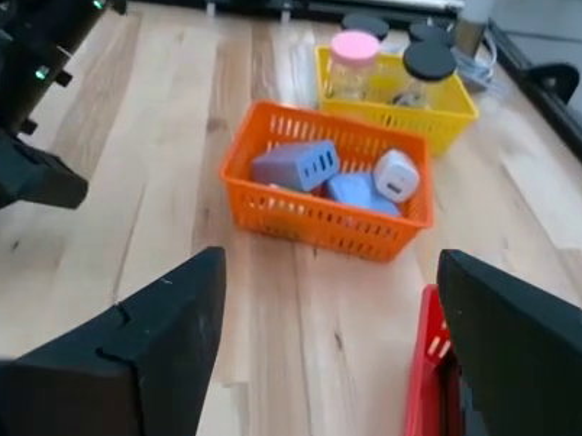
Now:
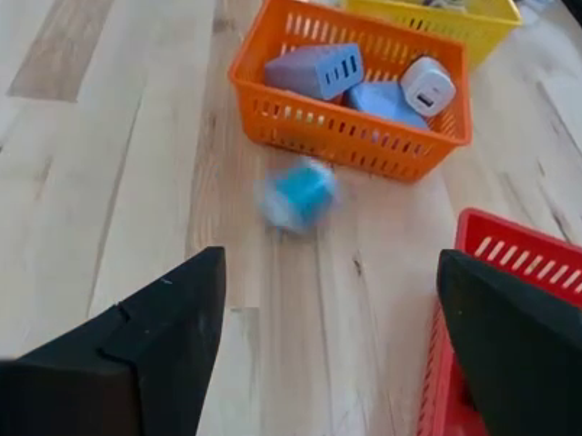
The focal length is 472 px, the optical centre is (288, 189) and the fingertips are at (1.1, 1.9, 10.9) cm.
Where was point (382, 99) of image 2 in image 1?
[357, 188]
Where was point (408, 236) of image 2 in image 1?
[384, 312]
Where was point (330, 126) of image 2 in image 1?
[310, 214]
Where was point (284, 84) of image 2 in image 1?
[269, 178]
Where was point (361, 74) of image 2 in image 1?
[337, 167]
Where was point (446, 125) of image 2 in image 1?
[413, 209]
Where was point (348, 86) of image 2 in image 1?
[325, 177]
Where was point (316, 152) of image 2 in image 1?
[299, 238]
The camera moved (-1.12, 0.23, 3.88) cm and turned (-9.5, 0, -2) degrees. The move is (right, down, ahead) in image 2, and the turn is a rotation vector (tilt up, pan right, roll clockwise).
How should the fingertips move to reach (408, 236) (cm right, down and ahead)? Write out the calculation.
Match in image 1: (384, 312)
Lens distortion: small
Corrected for the turn = (384, 312) rotated by (9.5, 0, 2) degrees = (378, 234)
Parallax in x = 378 − 408 = -30 px
Pixels from centre = 378 − 288 = 90 px
Depth = (focal length × move right − pixels from centre × move ahead) / parallax = (472 × (-1.12) − 90 × 3.88) / (-30) = (-528.64 − 349.2) / (-30) = -877.84 / (-30) = 29.3 cm
Right of the camera = (x − centre x) × depth / focal length = (408 − 288) × 29.3 / 472 = 7.4 cm
Down from the camera = (y − centre y) × depth / focal length = (236 − 189) × 29.3 / 472 = 2.9 cm
Offset = (right, down, depth) − fingertips = (7.4, 2.9, 29.3) − (1.1, 1.9, 10.9) = (6.3, 1.0, 18.4) cm
Is that point where the fingertips would close? no
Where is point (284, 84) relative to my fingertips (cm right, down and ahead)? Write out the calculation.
Match in image 1: (269, 178)
Lens distortion: small
Corrected for the turn = (269, 178) rotated by (9.5, 0, 2) degrees = (270, 98)
Parallax in x = 270 − 284 = -14 px
Pixels from centre = 270 − 288 = -18 px
Depth = (focal length × move right − pixels from centre × move ahead) / parallax = (472 × (-1.12) − (-18) × 3.88) / (-14) = (-528.64 − (-69.84)) / (-14) = -458.8 / (-14) = 32.8 cm
Right of the camera = (x − centre x) × depth / focal length = (284 − 288) × 32.8 / 472 = -0.3 cm
Down from the camera = (y − centre y) × depth / focal length = (84 − 189) × 32.8 / 472 = -7.3 cm
Offset = (right, down, depth) − fingertips = (-0.3, -7.3, 32.8) − (1.1, 1.9, 10.9) = (-1.4, -9.2, 21.9) cm
Is that point where the fingertips would close? no
